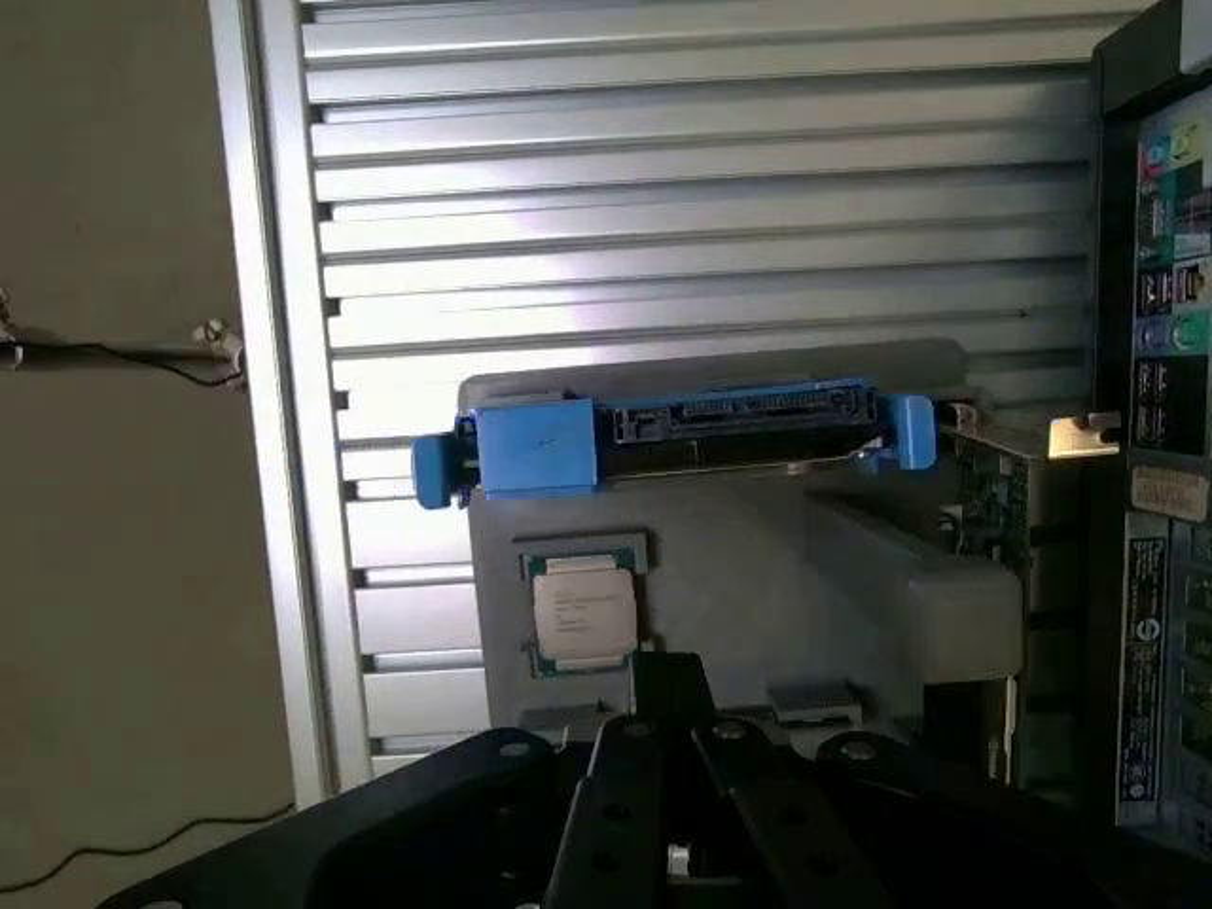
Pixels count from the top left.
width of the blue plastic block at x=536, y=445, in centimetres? I'd say 2.5 cm.
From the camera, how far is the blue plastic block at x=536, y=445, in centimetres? Approximately 16.1 cm.
